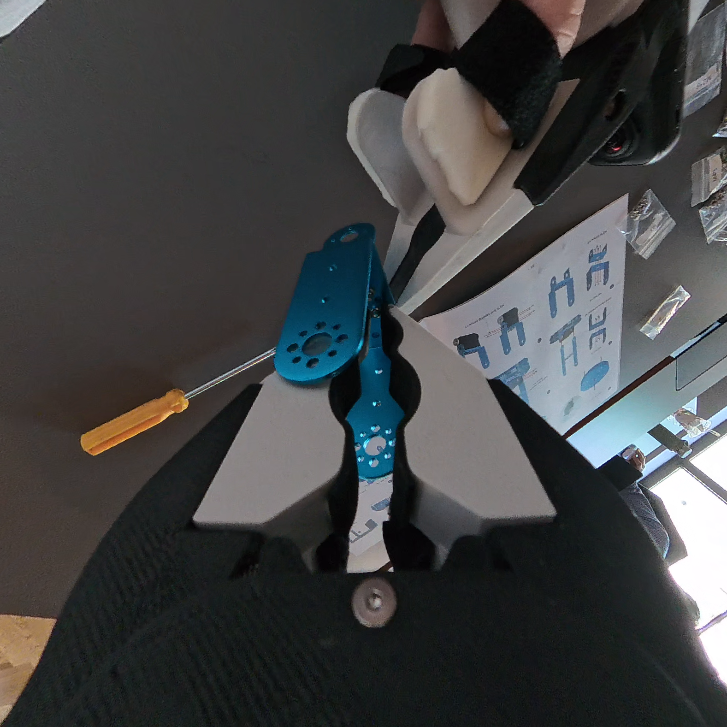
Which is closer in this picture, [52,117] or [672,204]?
[52,117]

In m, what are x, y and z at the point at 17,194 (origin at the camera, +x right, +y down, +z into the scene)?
(-0.164, -0.081, 0.181)

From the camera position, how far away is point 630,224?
31.8 cm

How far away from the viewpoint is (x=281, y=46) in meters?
0.176

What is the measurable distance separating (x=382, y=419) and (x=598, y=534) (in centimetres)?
9.1

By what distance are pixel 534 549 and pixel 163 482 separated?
0.067m

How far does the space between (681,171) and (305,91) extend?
32.9cm

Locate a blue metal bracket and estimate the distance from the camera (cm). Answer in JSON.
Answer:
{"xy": [321, 322], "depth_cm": 10.6}

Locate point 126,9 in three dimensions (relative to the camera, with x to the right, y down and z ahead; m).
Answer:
(-0.100, -0.151, 0.154)

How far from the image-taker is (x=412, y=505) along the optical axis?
7.4 cm

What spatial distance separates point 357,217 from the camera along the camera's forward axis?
0.786 feet

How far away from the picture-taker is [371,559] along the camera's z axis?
52.4 centimetres

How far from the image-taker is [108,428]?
0.258m

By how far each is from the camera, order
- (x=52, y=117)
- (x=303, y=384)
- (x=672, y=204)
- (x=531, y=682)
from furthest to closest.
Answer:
1. (x=672, y=204)
2. (x=52, y=117)
3. (x=303, y=384)
4. (x=531, y=682)

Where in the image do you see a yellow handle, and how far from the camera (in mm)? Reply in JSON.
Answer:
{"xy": [134, 421], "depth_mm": 259}

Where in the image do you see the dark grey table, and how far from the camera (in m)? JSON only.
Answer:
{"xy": [130, 188], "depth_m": 0.192}

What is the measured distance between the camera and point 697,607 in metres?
2.289

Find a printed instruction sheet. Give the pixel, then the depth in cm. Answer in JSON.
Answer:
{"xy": [556, 332], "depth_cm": 36.4}

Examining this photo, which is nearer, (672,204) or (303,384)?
(303,384)

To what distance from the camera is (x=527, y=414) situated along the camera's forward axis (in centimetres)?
8.5

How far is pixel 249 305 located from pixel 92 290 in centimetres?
8.5
